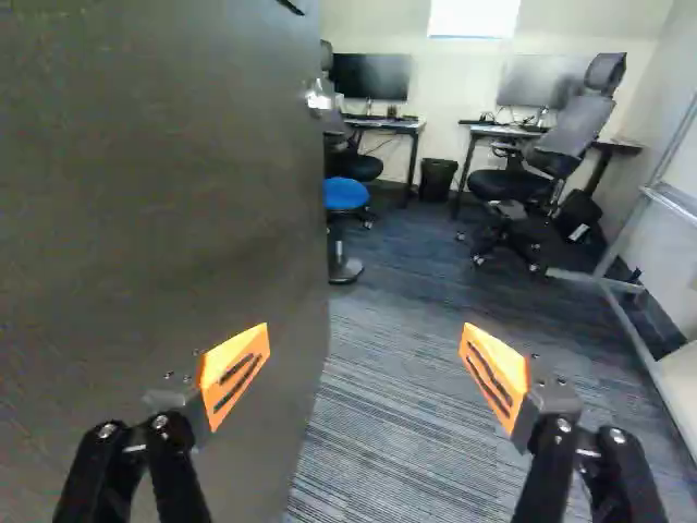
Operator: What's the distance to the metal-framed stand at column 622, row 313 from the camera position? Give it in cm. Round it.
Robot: 132 cm, roughly.
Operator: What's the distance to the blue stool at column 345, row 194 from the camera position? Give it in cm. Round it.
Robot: 132 cm, roughly.
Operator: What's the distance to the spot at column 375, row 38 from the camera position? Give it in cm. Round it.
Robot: 242 cm, roughly.
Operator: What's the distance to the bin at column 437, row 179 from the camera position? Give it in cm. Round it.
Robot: 269 cm, roughly.
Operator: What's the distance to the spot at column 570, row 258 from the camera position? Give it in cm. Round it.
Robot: 197 cm, roughly.
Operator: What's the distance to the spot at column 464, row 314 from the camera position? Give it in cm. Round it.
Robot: 143 cm, roughly.
